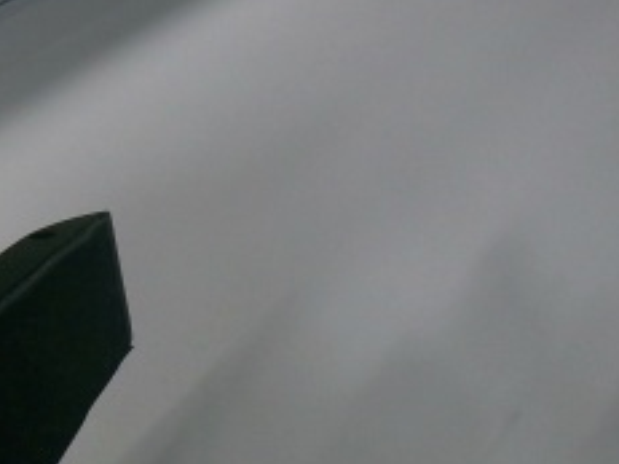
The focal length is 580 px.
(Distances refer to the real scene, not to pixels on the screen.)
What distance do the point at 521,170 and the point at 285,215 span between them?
6.5 centimetres

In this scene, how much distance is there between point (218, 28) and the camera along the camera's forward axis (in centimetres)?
18.7

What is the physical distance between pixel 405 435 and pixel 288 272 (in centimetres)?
4.7

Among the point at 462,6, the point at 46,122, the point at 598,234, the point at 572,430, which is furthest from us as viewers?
the point at 462,6

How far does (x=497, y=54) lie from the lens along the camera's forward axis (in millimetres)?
179

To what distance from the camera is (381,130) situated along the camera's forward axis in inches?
6.46

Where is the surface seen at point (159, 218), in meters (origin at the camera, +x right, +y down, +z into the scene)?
(-0.038, -0.003, 0.150)

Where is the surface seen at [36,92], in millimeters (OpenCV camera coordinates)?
(-78, -40, 174)

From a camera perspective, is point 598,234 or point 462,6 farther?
point 462,6

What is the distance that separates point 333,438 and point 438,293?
0.137 feet

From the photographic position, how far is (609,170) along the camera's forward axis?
0.509ft

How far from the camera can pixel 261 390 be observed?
125 millimetres

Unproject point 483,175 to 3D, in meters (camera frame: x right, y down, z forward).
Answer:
(0.047, -0.015, 0.155)

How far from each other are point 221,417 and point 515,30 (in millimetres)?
148

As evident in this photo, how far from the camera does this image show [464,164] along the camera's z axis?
157 millimetres

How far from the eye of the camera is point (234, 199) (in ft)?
0.500

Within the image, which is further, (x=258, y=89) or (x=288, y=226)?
(x=258, y=89)

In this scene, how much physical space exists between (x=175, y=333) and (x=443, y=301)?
0.062m

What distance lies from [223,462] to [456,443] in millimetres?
48

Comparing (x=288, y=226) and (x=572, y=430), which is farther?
(x=288, y=226)

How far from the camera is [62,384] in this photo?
0.265ft

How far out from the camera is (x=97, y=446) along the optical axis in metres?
0.120

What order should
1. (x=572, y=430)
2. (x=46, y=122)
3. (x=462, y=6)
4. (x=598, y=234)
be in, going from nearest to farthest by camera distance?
(x=572, y=430)
(x=598, y=234)
(x=46, y=122)
(x=462, y=6)
